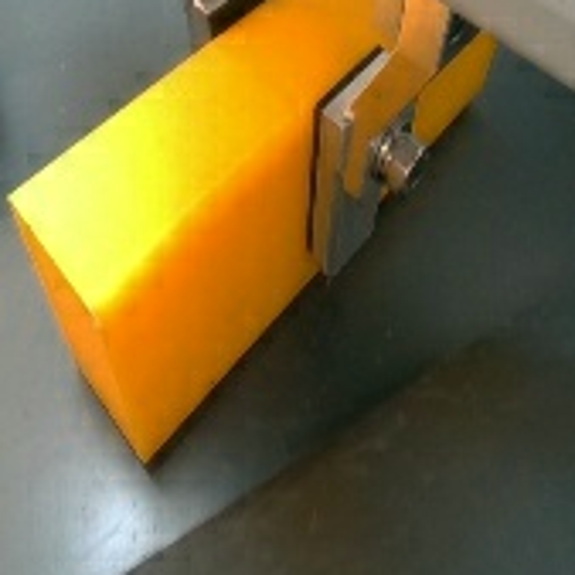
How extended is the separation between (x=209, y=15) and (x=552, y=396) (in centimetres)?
11.1

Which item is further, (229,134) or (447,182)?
(447,182)

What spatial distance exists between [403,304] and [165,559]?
0.086 m

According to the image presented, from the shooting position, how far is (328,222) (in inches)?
5.36

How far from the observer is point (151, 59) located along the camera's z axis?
19.0 centimetres

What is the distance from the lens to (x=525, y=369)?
0.132 metres

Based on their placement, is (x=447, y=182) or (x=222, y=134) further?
(x=447, y=182)

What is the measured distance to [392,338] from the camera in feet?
0.508

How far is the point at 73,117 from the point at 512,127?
6.04 inches

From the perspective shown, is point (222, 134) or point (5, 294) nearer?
point (222, 134)

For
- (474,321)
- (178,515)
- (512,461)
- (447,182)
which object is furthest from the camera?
(447,182)

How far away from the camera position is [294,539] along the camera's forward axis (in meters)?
0.108

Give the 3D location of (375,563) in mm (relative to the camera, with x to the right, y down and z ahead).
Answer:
(16, 38, 98)

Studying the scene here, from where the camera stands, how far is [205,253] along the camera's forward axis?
11.3 centimetres

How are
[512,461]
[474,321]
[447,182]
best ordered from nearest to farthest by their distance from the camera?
[512,461], [474,321], [447,182]

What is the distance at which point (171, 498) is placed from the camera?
13.1 cm

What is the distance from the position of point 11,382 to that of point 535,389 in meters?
0.132

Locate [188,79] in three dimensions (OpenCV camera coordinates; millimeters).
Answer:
(-24, -37, 127)

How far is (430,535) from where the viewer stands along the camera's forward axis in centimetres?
10.0

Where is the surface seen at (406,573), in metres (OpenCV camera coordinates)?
(0.021, 0.038, 0.094)

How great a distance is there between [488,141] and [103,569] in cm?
15.8

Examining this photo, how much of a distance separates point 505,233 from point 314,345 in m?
0.071

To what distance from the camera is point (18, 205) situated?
107mm
